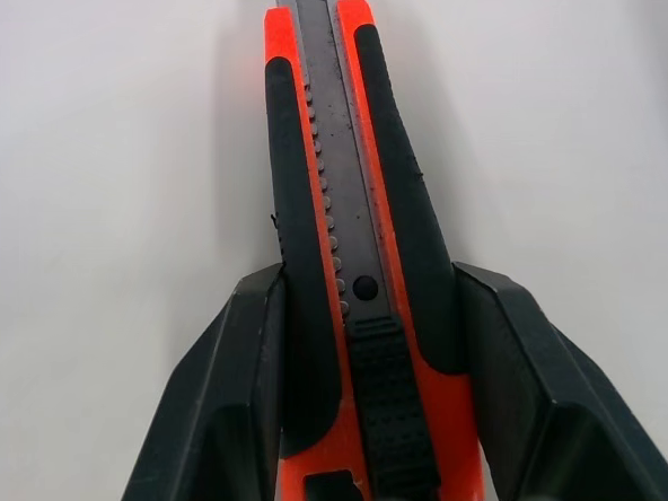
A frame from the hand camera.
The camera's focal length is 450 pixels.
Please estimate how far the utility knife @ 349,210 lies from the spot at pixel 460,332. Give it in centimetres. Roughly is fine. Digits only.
3

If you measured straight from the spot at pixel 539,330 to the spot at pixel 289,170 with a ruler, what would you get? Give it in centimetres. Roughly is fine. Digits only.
6

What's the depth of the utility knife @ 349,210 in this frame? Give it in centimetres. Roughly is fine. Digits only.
9

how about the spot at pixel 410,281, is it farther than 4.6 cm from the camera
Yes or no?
Yes

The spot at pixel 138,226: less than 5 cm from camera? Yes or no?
No

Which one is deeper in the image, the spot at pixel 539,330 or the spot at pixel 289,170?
spot at pixel 289,170

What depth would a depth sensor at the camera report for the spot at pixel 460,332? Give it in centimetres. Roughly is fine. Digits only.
8

